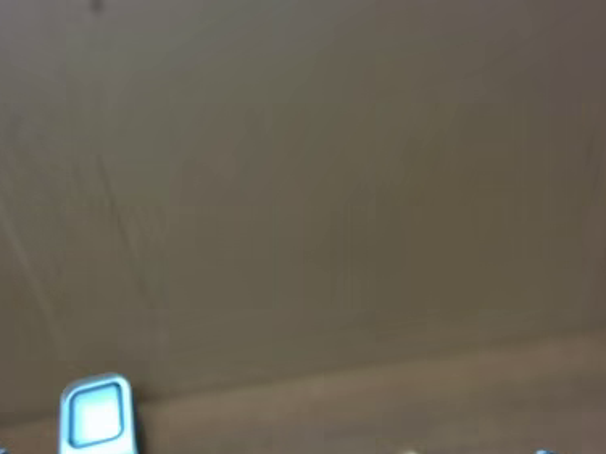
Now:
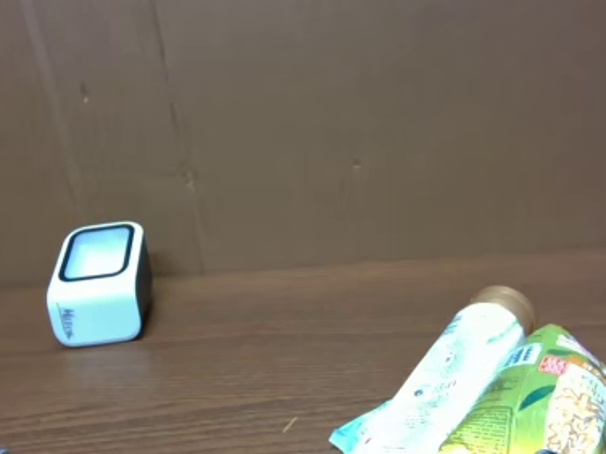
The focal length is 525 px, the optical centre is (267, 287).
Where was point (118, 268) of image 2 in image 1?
[117, 430]
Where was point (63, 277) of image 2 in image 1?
[72, 443]
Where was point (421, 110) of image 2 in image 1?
[343, 269]
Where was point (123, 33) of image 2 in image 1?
[91, 231]
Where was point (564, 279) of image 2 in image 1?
[462, 391]
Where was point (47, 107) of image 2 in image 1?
[28, 288]
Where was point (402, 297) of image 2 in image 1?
[343, 418]
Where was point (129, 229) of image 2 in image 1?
[117, 387]
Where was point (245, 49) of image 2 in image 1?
[197, 237]
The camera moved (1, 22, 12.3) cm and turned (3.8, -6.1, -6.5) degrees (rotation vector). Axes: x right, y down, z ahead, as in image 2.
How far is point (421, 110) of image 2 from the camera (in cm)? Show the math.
In image 1: (343, 269)
Lens distortion: small
With the camera's turn undone = (343, 269) rotated by (-3.8, 6.1, 6.5) degrees = (401, 316)
Shift in y = 316 − 110 = 206 px
Pixels from centre = 316 − 287 = 29 px
Depth = (focal length × move down − pixels from centre × move ahead) / shift = (525 × 22 − 29 × 12.3) / 206 = (11550 − 356.7) / 206 = 11193.3 / 206 = 54.3 cm
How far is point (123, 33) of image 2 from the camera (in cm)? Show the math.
In image 1: (91, 231)
Lens distortion: small
With the camera's turn undone = (91, 231) rotated by (-3.8, 6.1, 6.5) degrees = (157, 251)
Shift in y = 251 − 33 = 218 px
Pixels from centre = 251 − 287 = -36 px
Depth = (focal length × move down − pixels from centre × move ahead) / shift = (525 × 22 − (-36) × 12.3) / 218 = (11550 − (-442.8)) / 218 = 11992.8 / 218 = 55.0 cm
